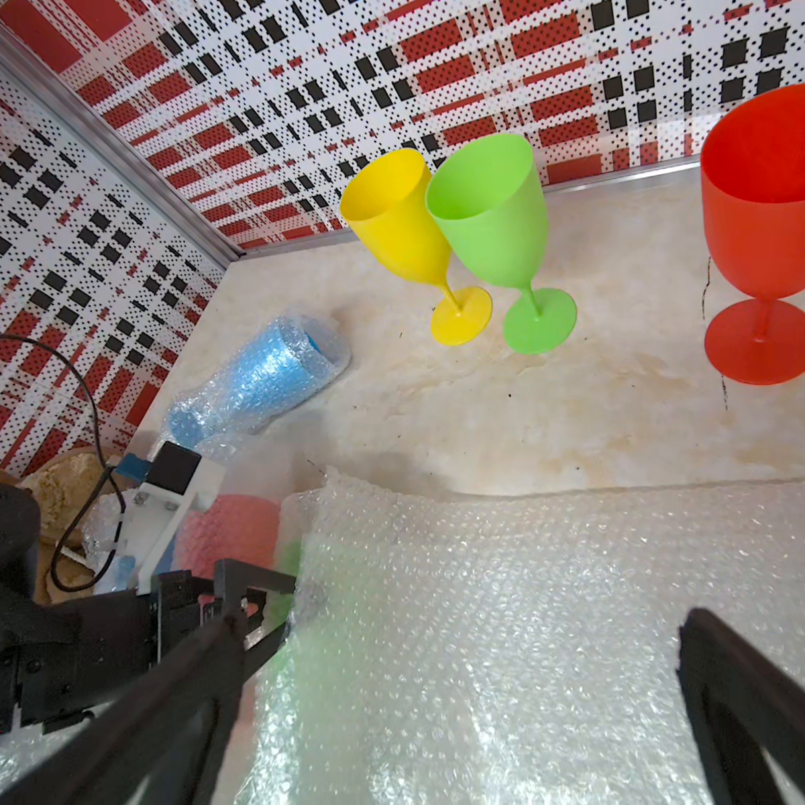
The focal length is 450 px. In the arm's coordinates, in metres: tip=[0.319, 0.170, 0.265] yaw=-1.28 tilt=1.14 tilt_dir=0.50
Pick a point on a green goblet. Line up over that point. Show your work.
Green goblet: at (492, 210)
Going straight down, the gripper lands at: (622, 717)
Offset right in the image ~ -0.008 m
Offset up in the image ~ 0.260 m
Image right, in the arm's axes = (cos(yaw), sin(yaw)) = (cos(-1.28), sin(-1.28)) = (0.287, -0.958)
Image up, in the arm's axes = (-sin(yaw), cos(yaw)) = (0.958, 0.287)
Move = offset right * image right + offset up * image up = -0.008 * (0.287, -0.958) + 0.260 * (0.958, 0.287) = (0.247, 0.082) m
Target = tip + move = (0.319, 0.170) + (0.247, 0.082) = (0.566, 0.252) m
Distance to move = sqrt(0.247**2 + 0.082**2) = 0.260 m
Lined up to begin with (within 0.02 m)? 0.260 >= 0.02, so no
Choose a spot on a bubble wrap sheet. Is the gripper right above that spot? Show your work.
Bubble wrap sheet: at (290, 361)
Going straight down, the gripper lands at: (622, 717)
Offset right in the image ~ -0.271 m
Offset up in the image ~ 0.296 m
Image right, in the arm's axes = (cos(yaw), sin(yaw)) = (cos(-1.28), sin(-1.28)) = (0.287, -0.958)
Image up, in the arm's axes = (-sin(yaw), cos(yaw)) = (0.958, 0.287)
Move = offset right * image right + offset up * image up = -0.271 * (0.287, -0.958) + 0.296 * (0.958, 0.287) = (0.206, 0.345) m
Target = tip + move = (0.319, 0.170) + (0.206, 0.345) = (0.525, 0.515) m
Distance to move = sqrt(0.206**2 + 0.345**2) = 0.402 m
Lined up (within 0.02 m)? 0.402 >= 0.02, so no
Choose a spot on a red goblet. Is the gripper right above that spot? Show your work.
Red goblet: at (795, 157)
Going straight down, the gripper lands at: (622, 717)
Offset right in the image ~ 0.162 m
Offset up in the image ~ 0.234 m
Image right, in the arm's axes = (cos(yaw), sin(yaw)) = (cos(-1.28), sin(-1.28)) = (0.287, -0.958)
Image up, in the arm's axes = (-sin(yaw), cos(yaw)) = (0.958, 0.287)
Move = offset right * image right + offset up * image up = 0.162 * (0.287, -0.958) + 0.234 * (0.958, 0.287) = (0.271, -0.088) m
Target = tip + move = (0.319, 0.170) + (0.271, -0.088) = (0.590, 0.082) m
Distance to move = sqrt(0.271**2 + (-0.088)**2) = 0.285 m
Lined up (within 0.02 m)? 0.285 >= 0.02, so no
